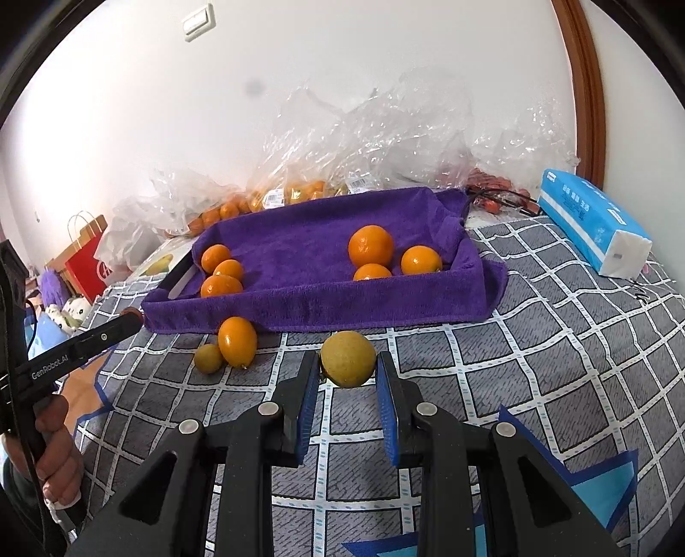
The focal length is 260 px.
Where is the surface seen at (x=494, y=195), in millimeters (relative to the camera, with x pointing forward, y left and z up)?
(317, -210, 138)

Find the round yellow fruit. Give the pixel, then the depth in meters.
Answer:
(348, 359), 0.108 meters

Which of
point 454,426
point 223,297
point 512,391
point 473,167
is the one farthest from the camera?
point 473,167

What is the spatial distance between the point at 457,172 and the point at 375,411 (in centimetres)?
33.5

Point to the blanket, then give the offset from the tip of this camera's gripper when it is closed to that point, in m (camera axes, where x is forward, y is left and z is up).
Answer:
(557, 343), offset (0.004, -0.140, 0.002)

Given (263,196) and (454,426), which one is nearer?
(454,426)

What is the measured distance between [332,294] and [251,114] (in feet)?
1.57

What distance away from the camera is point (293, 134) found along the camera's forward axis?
0.40 meters

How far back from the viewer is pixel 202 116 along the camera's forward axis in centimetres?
43.1

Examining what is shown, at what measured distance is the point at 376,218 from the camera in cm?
33.5

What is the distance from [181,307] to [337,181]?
0.28 m

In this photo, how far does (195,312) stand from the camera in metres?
0.21

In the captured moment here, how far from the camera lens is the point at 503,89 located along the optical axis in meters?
0.32

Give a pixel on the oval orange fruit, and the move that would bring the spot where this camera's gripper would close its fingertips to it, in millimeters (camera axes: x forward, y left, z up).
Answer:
[236, 342], offset (48, 81, 0)

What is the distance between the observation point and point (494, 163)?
0.34 metres

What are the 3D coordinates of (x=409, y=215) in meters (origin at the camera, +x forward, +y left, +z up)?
(0.319, -0.079, 0.097)

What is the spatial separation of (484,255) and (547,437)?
0.580ft

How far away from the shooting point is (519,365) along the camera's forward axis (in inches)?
5.37

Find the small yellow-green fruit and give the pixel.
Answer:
(209, 358)

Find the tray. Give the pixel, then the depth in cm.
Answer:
(326, 309), 19.2 cm

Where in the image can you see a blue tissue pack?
(591, 221)

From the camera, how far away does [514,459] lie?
5.1cm

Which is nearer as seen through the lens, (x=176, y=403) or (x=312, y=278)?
(x=176, y=403)
